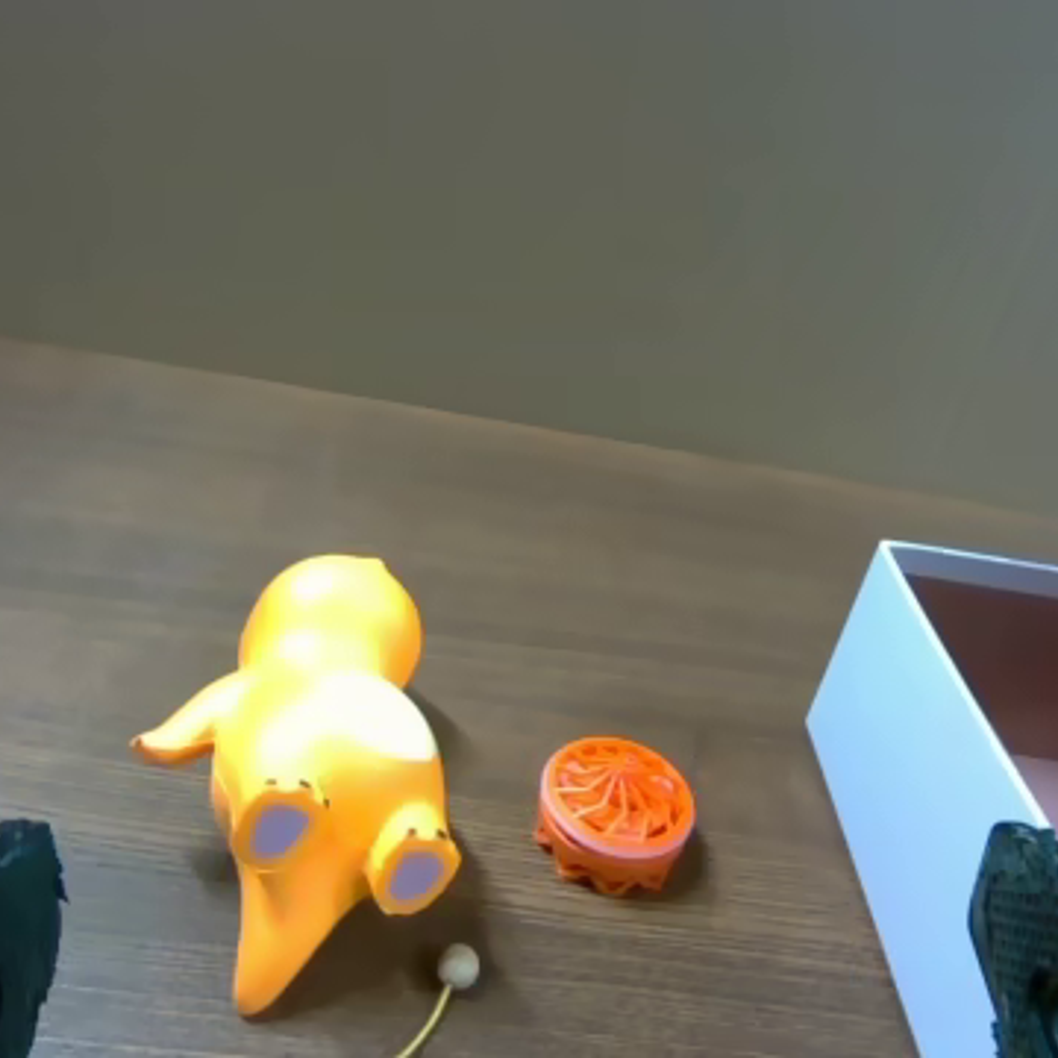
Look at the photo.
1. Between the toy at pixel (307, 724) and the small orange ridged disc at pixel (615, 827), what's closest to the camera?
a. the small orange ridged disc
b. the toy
b
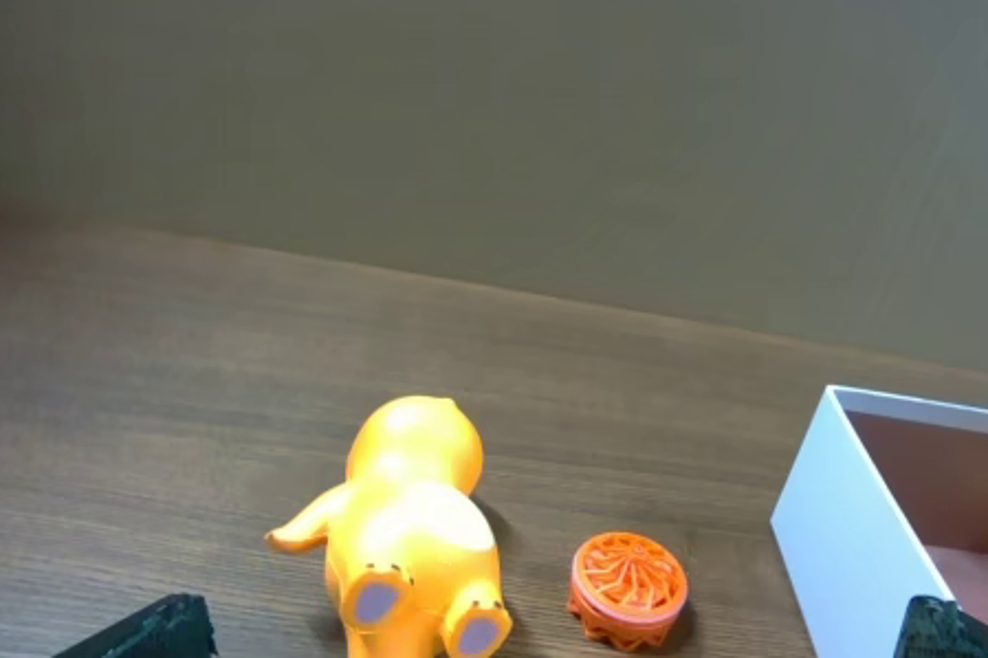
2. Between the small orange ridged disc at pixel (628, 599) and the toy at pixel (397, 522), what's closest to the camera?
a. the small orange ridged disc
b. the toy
b
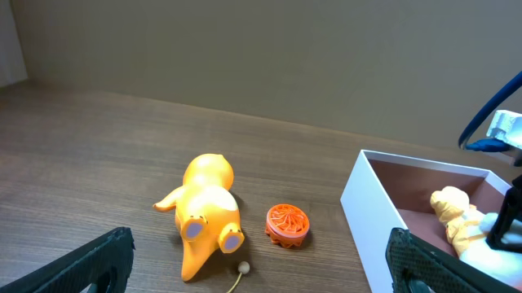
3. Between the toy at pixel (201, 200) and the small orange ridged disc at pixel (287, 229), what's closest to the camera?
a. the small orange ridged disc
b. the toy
b
